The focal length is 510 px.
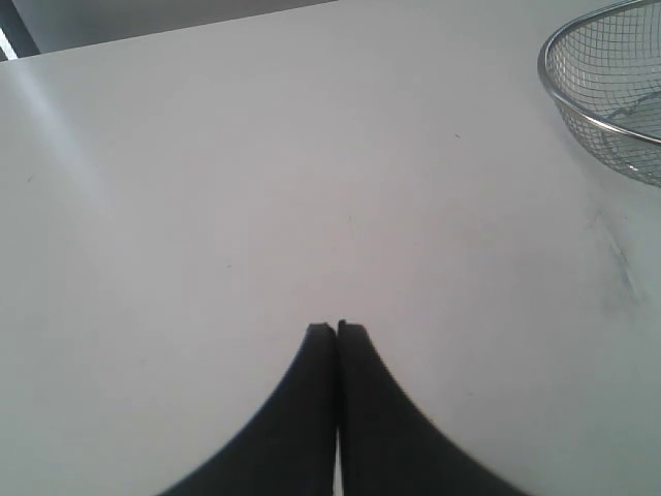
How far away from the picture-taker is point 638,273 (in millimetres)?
281

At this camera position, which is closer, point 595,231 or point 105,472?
point 105,472

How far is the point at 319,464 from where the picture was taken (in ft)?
0.217

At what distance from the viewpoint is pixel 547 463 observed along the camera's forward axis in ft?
0.699

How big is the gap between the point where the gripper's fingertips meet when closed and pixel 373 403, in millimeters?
38

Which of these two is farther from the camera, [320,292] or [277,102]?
[277,102]

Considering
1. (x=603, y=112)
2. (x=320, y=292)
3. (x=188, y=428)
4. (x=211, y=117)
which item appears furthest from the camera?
(x=211, y=117)

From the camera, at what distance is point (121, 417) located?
0.256 meters

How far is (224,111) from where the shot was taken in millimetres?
481

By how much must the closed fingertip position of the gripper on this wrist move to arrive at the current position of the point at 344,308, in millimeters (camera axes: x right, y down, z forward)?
(7, 16, 169)

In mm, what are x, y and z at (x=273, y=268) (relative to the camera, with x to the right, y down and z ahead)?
(-35, 27, 321)

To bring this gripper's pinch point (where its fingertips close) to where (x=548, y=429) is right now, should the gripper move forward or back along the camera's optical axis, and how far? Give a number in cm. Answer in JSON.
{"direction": "forward", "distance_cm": 10.4}

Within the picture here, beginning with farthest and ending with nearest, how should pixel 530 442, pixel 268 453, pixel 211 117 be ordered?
pixel 211 117 → pixel 530 442 → pixel 268 453

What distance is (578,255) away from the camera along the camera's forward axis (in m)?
0.295

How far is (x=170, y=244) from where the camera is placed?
35.1 centimetres

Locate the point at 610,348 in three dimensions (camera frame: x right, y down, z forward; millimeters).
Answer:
(136, 60, 249)

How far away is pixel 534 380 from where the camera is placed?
0.793 feet

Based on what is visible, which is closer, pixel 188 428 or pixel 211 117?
pixel 188 428

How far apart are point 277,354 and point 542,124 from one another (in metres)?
0.276

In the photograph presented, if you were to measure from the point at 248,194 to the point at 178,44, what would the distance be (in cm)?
32.8

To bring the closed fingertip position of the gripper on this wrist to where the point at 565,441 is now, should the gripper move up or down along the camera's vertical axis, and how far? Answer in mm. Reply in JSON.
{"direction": "down", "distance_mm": 60}

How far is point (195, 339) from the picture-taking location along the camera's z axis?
0.939 feet

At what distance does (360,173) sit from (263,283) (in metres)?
0.123

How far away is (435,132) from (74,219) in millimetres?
287

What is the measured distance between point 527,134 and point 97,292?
32.6cm

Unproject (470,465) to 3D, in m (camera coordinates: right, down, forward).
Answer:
(0.018, 0.031, 0.066)

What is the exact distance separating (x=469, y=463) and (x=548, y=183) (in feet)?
1.031
